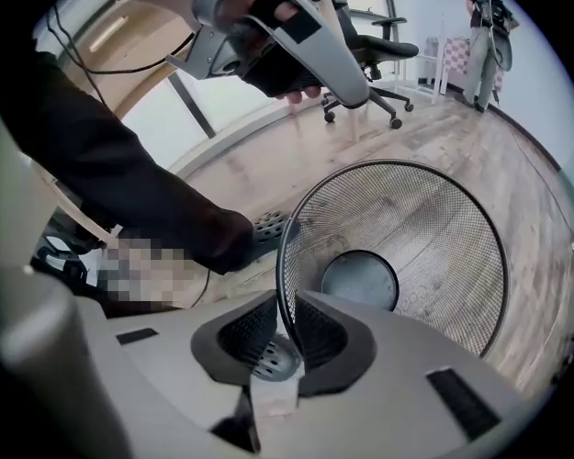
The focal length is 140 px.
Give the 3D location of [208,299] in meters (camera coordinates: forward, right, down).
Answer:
(0.410, -0.269, 0.241)

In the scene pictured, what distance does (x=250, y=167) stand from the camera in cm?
68.3

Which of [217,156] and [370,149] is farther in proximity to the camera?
[217,156]

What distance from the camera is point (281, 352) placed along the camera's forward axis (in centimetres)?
25.7

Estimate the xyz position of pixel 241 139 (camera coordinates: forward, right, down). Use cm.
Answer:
(90.3, -33.7, -66.8)

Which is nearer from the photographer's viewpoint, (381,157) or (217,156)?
(381,157)

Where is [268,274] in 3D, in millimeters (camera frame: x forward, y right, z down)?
(396, -54, 134)

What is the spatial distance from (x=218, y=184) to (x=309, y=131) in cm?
60.6

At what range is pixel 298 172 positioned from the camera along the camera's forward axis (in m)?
0.554

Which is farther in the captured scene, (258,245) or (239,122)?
(239,122)

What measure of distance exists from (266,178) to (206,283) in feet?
1.611

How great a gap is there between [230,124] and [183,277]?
1227mm

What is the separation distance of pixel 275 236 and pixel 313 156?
0.431 m

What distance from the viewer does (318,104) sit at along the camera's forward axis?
0.888 meters

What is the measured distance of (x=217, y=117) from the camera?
919 mm

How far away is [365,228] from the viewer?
369 mm

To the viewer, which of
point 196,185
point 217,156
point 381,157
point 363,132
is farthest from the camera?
point 217,156

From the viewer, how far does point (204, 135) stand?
0.981m

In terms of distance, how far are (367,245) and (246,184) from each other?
1.836 ft

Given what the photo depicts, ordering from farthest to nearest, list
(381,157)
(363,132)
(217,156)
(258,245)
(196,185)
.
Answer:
(217,156)
(196,185)
(363,132)
(381,157)
(258,245)

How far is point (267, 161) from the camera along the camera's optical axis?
0.663 m

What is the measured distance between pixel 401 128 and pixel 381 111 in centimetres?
25.4

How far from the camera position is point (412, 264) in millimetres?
284
